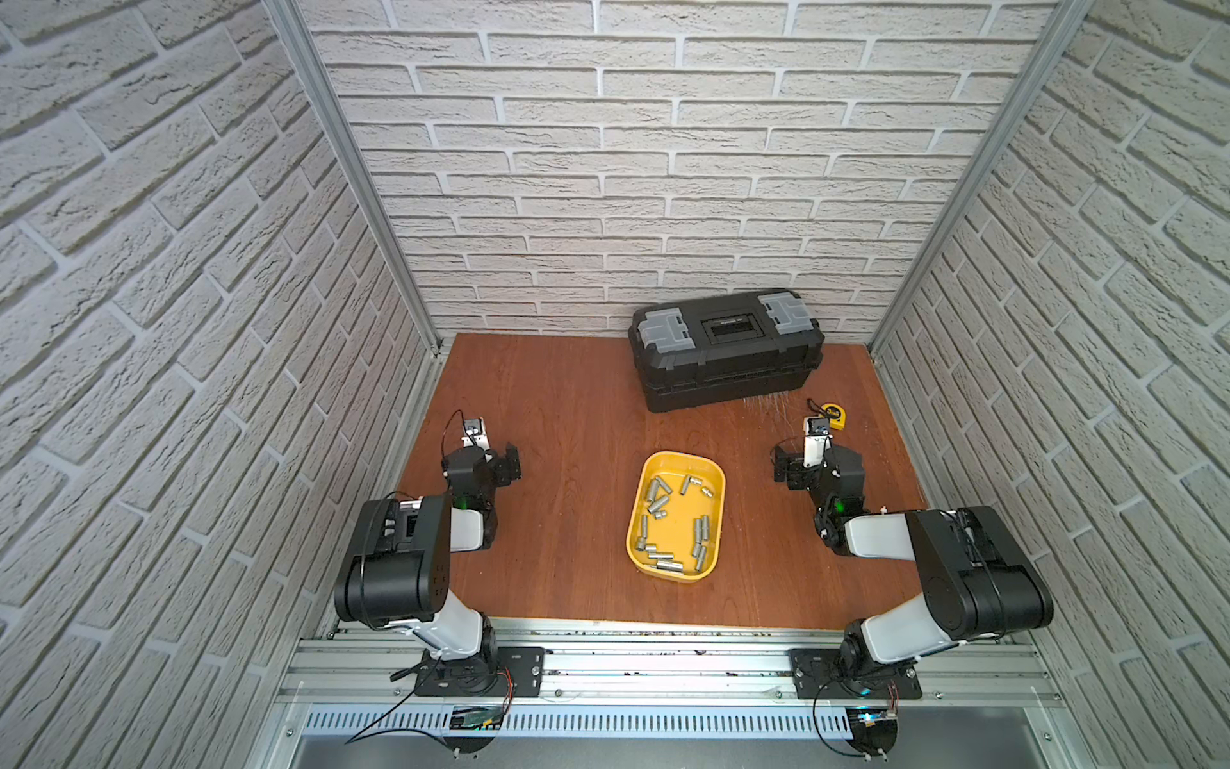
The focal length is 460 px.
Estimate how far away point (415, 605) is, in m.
0.457
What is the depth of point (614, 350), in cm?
122.9
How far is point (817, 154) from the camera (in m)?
0.893
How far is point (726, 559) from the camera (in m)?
0.888
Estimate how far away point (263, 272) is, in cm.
68.4
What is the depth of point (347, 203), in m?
0.898
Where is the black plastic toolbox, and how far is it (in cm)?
(697, 354), 97.4 cm
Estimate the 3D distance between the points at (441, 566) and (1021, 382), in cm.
94.7
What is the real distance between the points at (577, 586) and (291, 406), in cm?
56.7
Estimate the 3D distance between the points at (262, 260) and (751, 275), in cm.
93.9
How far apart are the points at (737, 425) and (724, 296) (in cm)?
32.4
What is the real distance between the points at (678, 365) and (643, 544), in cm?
36.2
